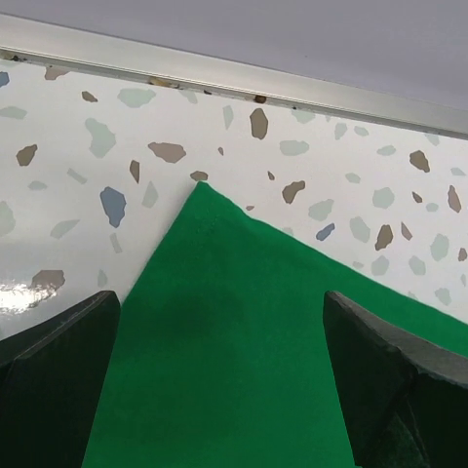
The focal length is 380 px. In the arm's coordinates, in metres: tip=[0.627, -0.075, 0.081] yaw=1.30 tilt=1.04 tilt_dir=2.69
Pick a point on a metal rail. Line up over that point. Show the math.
Metal rail: at (312, 88)
Where the gripper would land: (188, 301)
Gap right in the image ≈ 0.081 m
Gap up in the image ≈ 0.144 m
Image right, in the arm's axes = (cos(yaw), sin(yaw)) = (cos(1.30), sin(1.30)) = (0.267, 0.964)
Image up, in the arm's axes = (-sin(yaw), cos(yaw)) = (-0.964, 0.267)
Move = gap right * image right + gap up * image up = 0.081 * (0.267, 0.964) + 0.144 * (-0.964, 0.267) = (-0.117, 0.117) m
Target = tip + move = (0.627, -0.075) + (-0.117, 0.117) = (0.510, 0.042) m
Distance to move = sqrt((-0.117)^2 + 0.117^2) = 0.165 m
Lined up already (within 0.02 m)? 0.165 >= 0.02, so no
